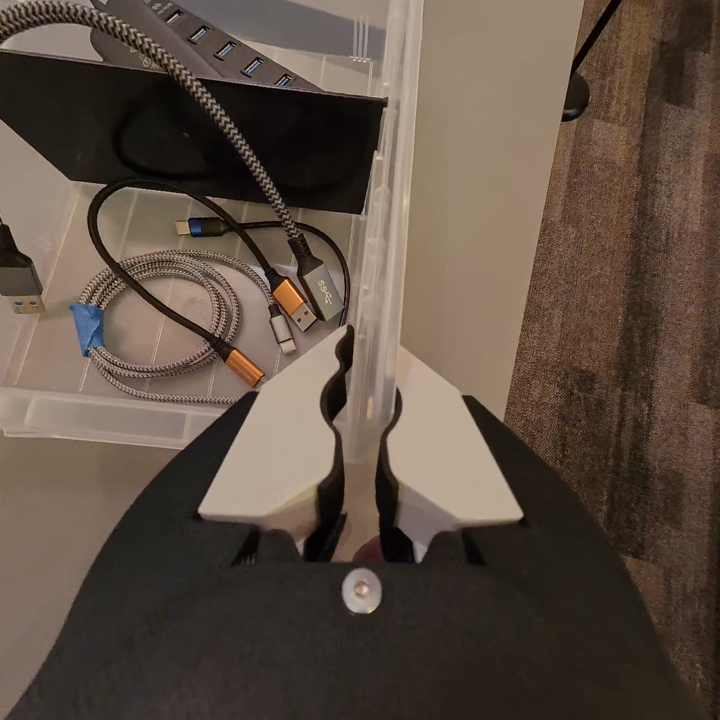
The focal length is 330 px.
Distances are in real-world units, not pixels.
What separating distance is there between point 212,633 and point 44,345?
216 mm

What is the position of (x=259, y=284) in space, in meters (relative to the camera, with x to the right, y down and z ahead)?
(-0.059, -0.044, 0.195)

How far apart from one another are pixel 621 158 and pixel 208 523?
1718mm

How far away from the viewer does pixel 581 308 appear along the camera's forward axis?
1079 millimetres

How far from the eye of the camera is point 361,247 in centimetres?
20.4

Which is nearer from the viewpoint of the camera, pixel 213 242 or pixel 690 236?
pixel 213 242

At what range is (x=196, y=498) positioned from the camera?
0.217 feet

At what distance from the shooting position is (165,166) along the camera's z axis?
0.185 m

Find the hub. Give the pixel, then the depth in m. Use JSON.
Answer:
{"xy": [205, 42], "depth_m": 0.204}

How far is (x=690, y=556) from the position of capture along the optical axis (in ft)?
3.039

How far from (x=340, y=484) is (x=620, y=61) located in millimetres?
2053

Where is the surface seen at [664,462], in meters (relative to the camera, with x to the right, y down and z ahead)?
(0.905, 0.308, 0.981)

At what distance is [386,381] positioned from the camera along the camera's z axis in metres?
0.099

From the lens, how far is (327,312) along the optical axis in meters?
0.180

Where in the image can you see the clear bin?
(386, 225)

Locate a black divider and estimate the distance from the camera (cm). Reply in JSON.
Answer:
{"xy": [180, 140], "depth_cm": 16.7}

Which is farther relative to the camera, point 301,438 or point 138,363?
point 138,363

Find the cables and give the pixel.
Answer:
(158,323)

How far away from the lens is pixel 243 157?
0.146 meters

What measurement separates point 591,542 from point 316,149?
18.0 centimetres

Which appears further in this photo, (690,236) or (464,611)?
(690,236)
